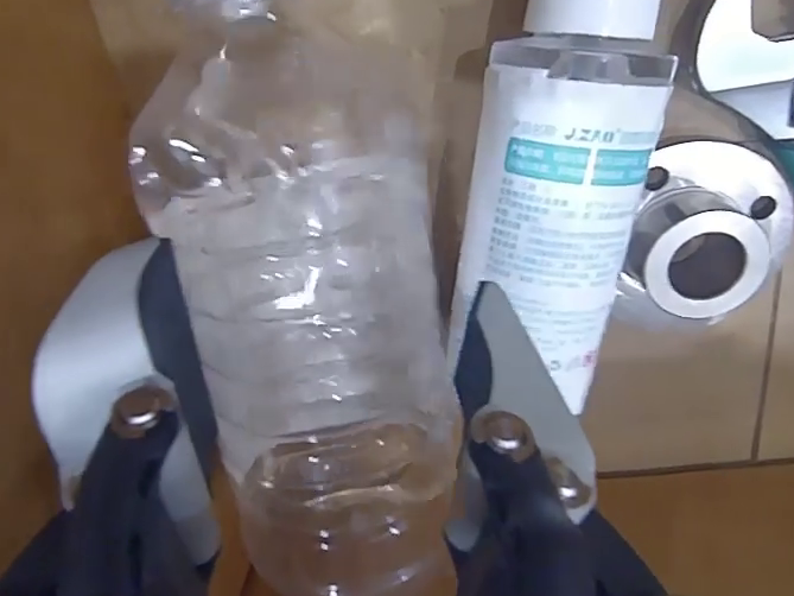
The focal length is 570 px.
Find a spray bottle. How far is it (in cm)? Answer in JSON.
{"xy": [575, 96], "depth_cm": 11.2}
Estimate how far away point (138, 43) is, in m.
0.162
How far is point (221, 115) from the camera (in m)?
0.108
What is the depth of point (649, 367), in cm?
18.0
